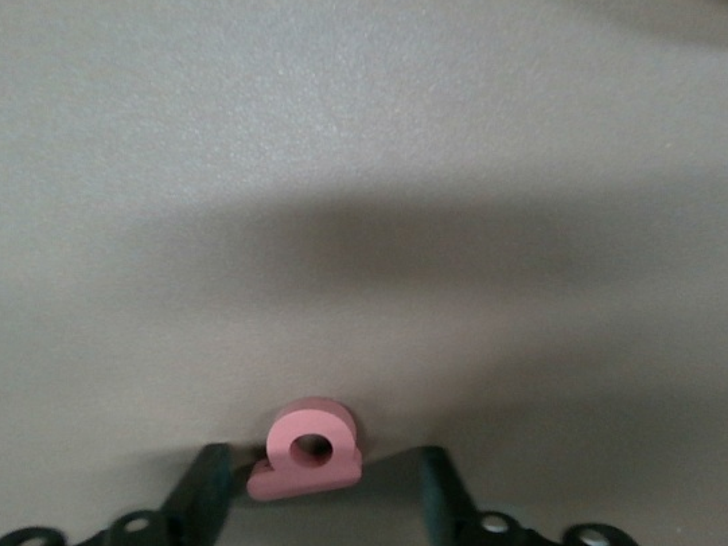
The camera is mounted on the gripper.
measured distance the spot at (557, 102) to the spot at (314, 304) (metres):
0.083
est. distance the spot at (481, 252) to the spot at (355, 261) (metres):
0.034
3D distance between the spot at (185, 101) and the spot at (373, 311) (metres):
0.074
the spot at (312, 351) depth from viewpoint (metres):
0.145
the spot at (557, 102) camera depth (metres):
0.133
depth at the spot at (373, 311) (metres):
0.143
